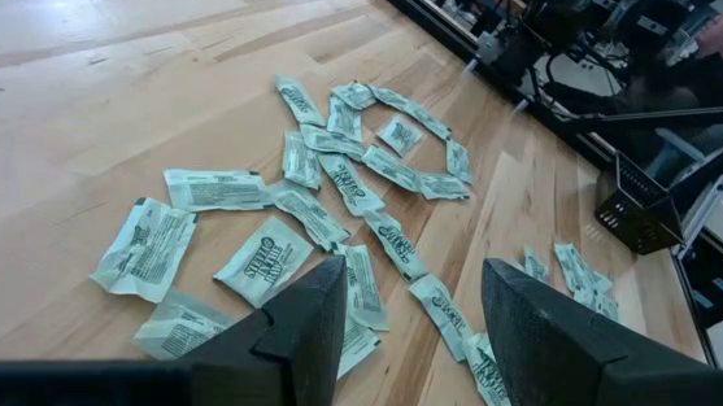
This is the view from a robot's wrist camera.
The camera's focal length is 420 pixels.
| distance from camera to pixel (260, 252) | 10.1 inches |
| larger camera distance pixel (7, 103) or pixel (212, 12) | pixel (212, 12) |
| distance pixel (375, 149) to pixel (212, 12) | 8.1 inches |
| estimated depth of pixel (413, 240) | 13.1 inches |
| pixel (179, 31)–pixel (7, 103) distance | 6.2 inches |
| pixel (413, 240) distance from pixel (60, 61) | 10.6 inches |
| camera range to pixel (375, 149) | 15.2 inches |
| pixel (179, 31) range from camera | 14.2 inches |
